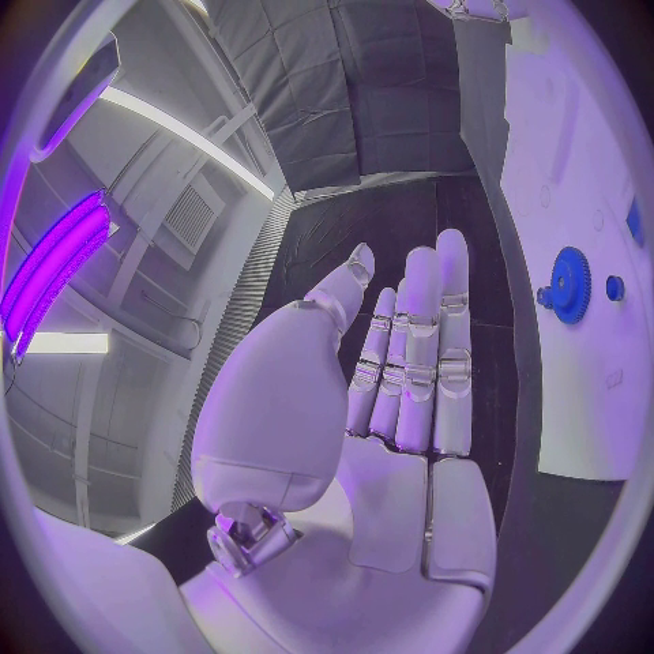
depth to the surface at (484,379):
2 ft
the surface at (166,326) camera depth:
4 ft
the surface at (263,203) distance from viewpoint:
6 ft
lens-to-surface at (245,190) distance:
6 ft
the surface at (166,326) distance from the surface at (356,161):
6 ft
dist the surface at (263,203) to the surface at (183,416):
6 ft
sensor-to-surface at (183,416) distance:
4 ft
